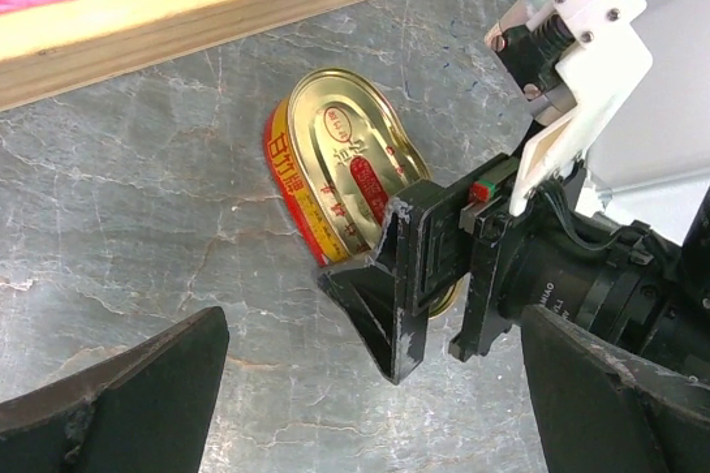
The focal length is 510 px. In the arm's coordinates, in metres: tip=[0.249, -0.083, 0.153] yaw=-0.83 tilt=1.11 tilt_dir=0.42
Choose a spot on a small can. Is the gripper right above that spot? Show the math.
Small can: pixel (340, 153)
Spot straight below the gripper: (229, 323)
Gap right in the picture ≈ 0.044 m
Gap up in the picture ≈ 0.088 m
Picture right, in the arm's axes = (cos(yaw), sin(yaw)) = (cos(-0.83), sin(-0.83)) = (0.675, -0.738)
Picture up, in the arm's axes = (-sin(yaw), cos(yaw)) = (0.738, 0.675)
Move = gap right · picture right + gap up · picture up = 0.044 · (0.675, -0.738) + 0.088 · (0.738, 0.675) = (0.095, 0.027) m
New position = tip + move = (0.249, -0.083) + (0.095, 0.027) = (0.344, -0.056) m
Length of the move = √(0.095² + 0.027²) = 0.099 m
Lined up (within 0.02 m)? 0.099 ≥ 0.02, so no
